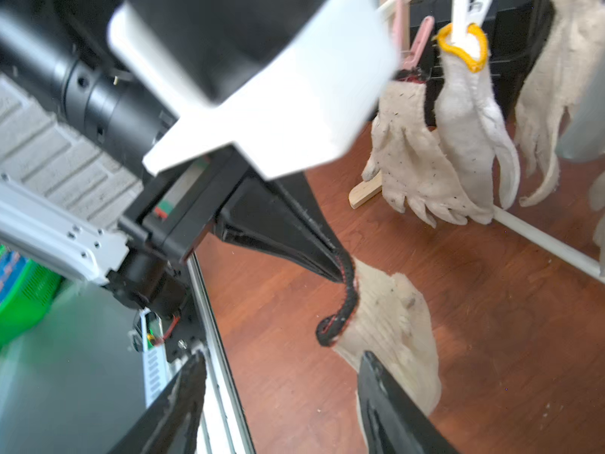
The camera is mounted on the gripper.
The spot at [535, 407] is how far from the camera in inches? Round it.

10

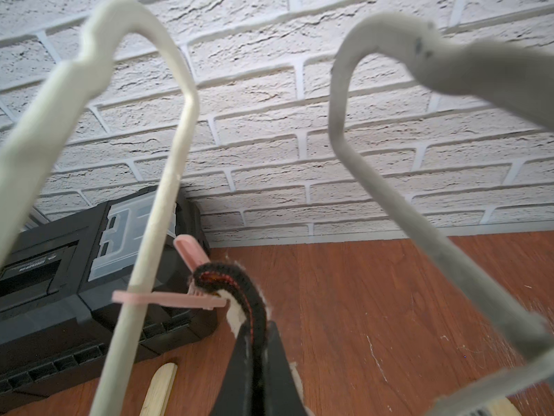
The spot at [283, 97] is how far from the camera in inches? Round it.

13

